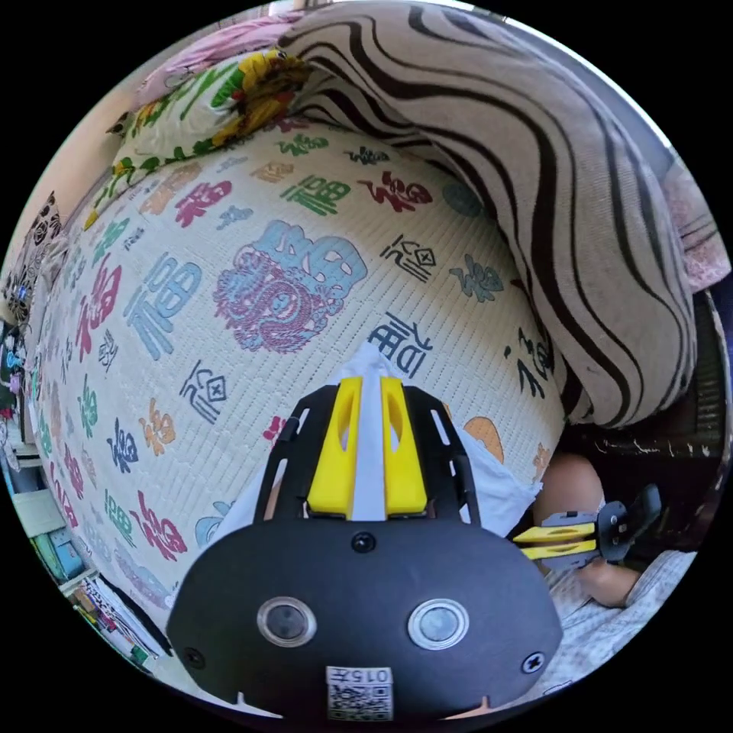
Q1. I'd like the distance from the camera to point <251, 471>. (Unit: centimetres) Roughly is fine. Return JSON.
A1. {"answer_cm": 20}

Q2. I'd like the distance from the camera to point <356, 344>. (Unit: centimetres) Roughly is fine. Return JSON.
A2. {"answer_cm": 24}

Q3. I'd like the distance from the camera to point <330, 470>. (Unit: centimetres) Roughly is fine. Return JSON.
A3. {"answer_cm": 7}

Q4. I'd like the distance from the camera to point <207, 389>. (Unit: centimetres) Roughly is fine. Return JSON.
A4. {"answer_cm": 21}

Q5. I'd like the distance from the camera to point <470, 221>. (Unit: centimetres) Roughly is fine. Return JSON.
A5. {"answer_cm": 32}

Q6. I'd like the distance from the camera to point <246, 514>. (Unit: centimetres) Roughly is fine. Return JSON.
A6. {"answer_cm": 19}

